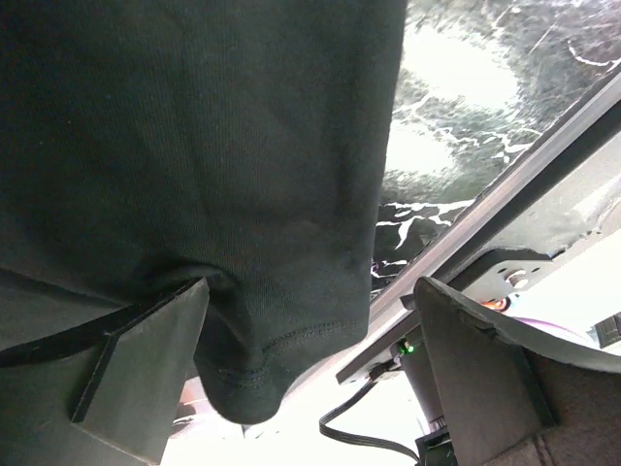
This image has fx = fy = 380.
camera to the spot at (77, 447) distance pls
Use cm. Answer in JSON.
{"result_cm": 7.4}

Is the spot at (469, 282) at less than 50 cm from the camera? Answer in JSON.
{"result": true}

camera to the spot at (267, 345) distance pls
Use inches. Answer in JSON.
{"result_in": 6.9}

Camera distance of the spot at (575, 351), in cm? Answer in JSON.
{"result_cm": 7.8}

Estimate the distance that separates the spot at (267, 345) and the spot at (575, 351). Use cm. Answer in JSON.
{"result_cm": 12.6}

